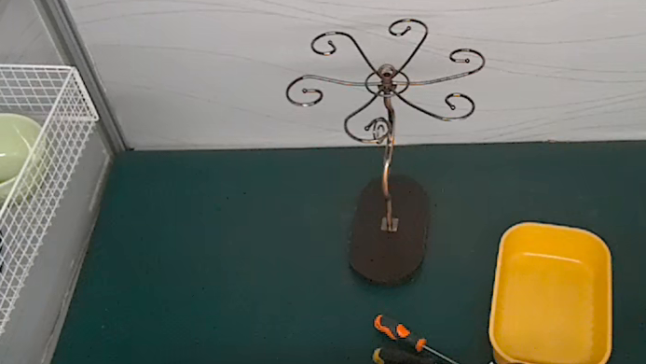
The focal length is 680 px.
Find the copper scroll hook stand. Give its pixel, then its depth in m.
(372, 120), 0.796 m
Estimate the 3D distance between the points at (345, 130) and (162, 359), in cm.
42.5
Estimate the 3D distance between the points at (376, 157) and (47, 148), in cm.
41.4
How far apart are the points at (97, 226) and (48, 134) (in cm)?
45.1
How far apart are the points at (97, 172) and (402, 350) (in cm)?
66.3
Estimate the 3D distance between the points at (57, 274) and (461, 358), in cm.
64.5
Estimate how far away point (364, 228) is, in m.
1.104
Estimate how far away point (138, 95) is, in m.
1.180
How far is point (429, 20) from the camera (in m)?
0.936
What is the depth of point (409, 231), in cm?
109.3
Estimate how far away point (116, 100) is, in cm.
117.4
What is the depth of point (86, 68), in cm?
109.8
